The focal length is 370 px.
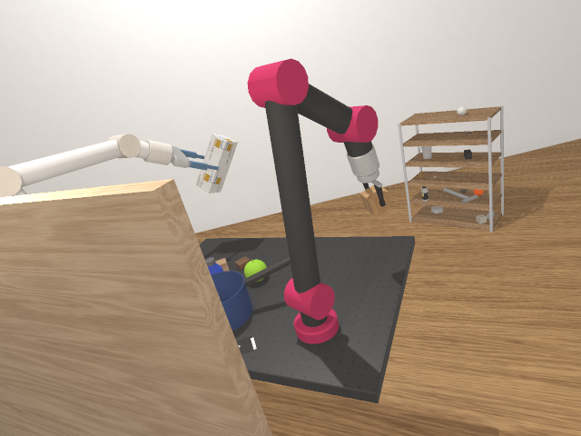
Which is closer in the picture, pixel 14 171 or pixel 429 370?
pixel 14 171

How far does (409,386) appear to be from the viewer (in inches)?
61.69

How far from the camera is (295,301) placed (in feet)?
2.827

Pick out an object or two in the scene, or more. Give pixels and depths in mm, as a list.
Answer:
- box (219,159): 1330 mm
- block (374,201): 970 mm

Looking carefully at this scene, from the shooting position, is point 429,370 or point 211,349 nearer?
point 211,349

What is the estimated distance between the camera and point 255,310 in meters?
1.057

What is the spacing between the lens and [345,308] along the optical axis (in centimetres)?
97.1

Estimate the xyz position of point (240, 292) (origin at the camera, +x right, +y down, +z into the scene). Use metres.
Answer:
(-0.135, 0.201, 0.993)

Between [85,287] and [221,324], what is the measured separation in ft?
0.417

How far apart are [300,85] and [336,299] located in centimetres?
57.6

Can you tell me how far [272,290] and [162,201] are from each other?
0.922 metres

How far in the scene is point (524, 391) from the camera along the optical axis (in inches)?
56.35

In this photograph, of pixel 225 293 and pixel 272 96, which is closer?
pixel 272 96

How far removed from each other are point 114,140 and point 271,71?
0.674 m

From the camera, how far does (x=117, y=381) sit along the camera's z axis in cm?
37.8

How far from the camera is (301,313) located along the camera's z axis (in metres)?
0.883

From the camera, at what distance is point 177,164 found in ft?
4.023

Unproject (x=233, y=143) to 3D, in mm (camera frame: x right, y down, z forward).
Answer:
(-207, -270, 1349)
